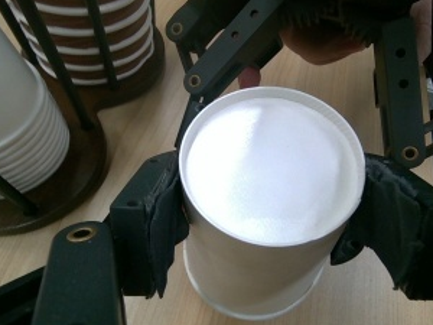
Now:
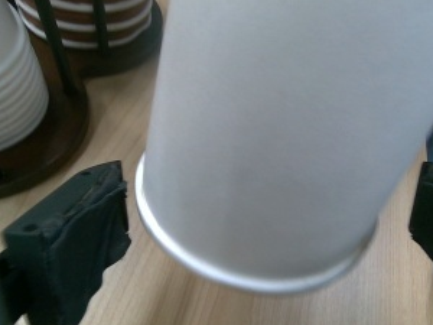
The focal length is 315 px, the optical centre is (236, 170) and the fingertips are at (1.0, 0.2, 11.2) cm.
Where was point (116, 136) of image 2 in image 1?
[131, 162]
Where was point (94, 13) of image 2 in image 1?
[101, 54]
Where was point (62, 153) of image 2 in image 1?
[86, 184]
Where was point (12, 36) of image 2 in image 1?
[33, 90]
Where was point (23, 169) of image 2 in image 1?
[54, 202]
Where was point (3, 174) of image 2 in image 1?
[38, 207]
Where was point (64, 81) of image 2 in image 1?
[80, 118]
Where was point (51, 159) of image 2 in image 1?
[77, 190]
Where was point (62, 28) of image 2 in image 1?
[72, 69]
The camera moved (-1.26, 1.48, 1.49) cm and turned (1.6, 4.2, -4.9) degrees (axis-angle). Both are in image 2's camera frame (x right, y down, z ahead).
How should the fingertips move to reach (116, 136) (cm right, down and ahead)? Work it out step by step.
Match in image 1: (131, 162)
Lens distortion: small
With the camera's turn undone = (131, 162) rotated by (-1.6, -4.2, 4.9) degrees = (105, 161)
Disparity in y = 161 - 136 = 25 px
Pixels from centre = 161 - 170 = -9 px
Depth = (focal length * move down - pixels from centre * move ahead) / disparity = (315 * 1.48 - (-9) * 1.49) / 25 = (466.2 - (-13.41)) / 25 = 479.61 / 25 = 19.2 cm
Right of the camera = (x - centre x) * depth / focal length = (116 - 236) * 19.2 / 315 = -7.3 cm
Down from the camera = (y - centre y) * depth / focal length = (136 - 170) * 19.2 / 315 = -2.1 cm
Offset = (right, down, depth) - fingertips = (-7.3, -2.1, 19.2) - (1.0, 0.2, 11.2) = (-8.3, -2.3, 8.0) cm
Between the fingers? no
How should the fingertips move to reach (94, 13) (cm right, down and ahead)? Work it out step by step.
Match in image 1: (101, 54)
Lens distortion: small
With the camera's turn undone = (101, 54) rotated by (-1.6, -4.2, 4.9) degrees = (85, 48)
Disparity in y = 48 - 13 = 35 px
Pixels from centre = 48 - 170 = -122 px
Depth = (focal length * move down - pixels from centre * move ahead) / disparity = (315 * 1.48 - (-122) * 1.49) / 35 = (466.2 - (-181.78)) / 35 = 647.98 / 35 = 18.5 cm
Right of the camera ~ -8.5 cm
Down from the camera ~ -9.3 cm
Offset = (right, down, depth) - fingertips = (-8.5, -9.3, 18.5) - (1.0, 0.2, 11.2) = (-9.5, -9.5, 7.3) cm
Between the fingers? no
